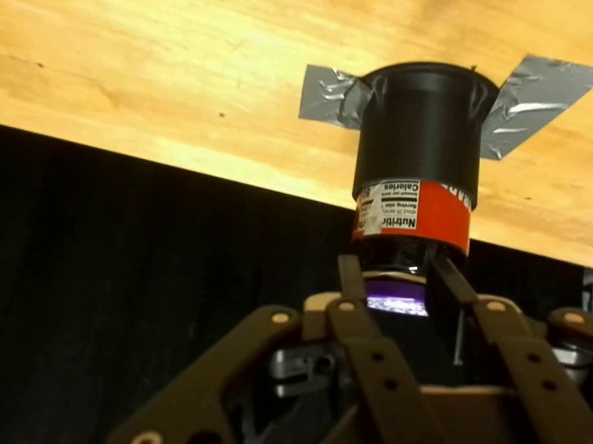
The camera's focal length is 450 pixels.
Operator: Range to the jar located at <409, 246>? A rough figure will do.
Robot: 25 centimetres.
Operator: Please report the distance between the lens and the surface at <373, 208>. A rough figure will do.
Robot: 27 centimetres.
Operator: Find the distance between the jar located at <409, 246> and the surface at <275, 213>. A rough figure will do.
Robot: 47 centimetres.
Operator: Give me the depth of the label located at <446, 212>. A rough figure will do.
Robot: 26 centimetres.
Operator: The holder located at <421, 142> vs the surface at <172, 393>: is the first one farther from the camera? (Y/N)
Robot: Y.
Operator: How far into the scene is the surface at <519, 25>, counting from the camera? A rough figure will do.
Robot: 22 centimetres.
